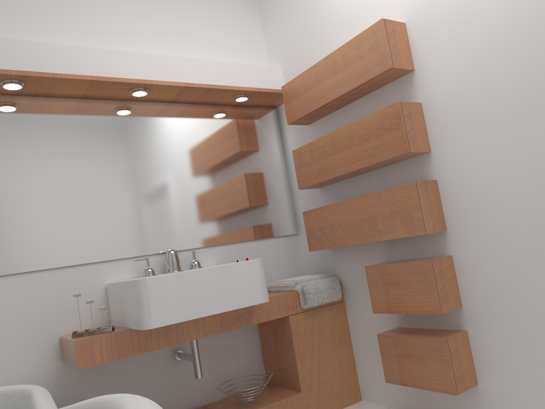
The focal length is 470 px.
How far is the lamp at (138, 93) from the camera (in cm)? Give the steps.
Opposite edges: (130, 93), (148, 91)
Actual size ~ 9.8 cm
Size in the image = sqrt((148 - 130)**2 + (93 - 91)**2) = 18 px
Depth = focal length * actual size / size in the image = 470 * 9.8 / 18 = 255.9 cm
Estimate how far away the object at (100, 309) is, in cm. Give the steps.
Opposite edges: (80, 293), (80, 336)
Actual size ~ 20.0 cm
Size in the image = 336 - 293 = 43 px
Depth = focal length * actual size / size in the image = 470 * 20.0 / 43 = 218.6 cm
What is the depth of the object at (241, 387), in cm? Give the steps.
Opposite edges: (216, 388), (271, 375)
Actual size ~ 30.9 cm
Size in the image = sqrt((271 - 216)**2 + (388 - 375)**2) = 57 px
Depth = focal length * actual size / size in the image = 470 * 30.9 / 57 = 254.8 cm
